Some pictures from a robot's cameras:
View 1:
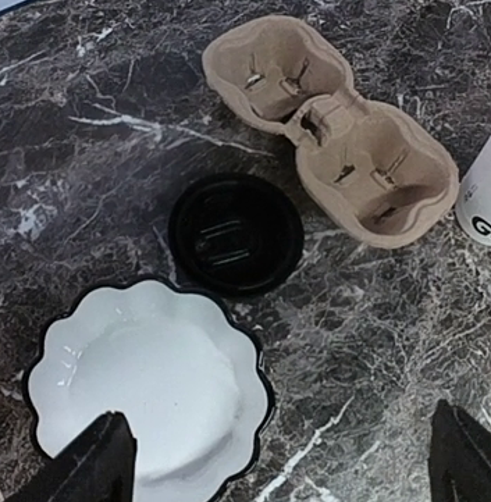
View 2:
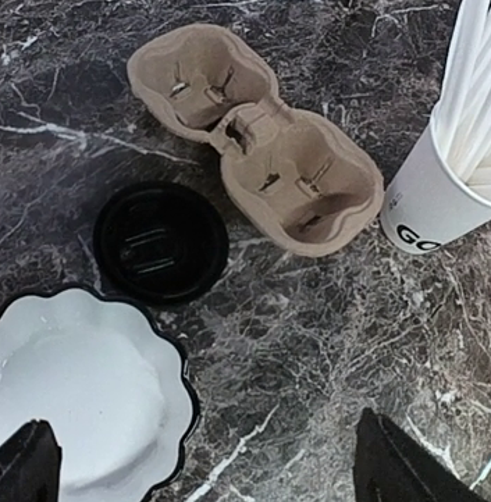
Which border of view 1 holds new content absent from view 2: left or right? left
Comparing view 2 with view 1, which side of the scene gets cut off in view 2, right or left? left
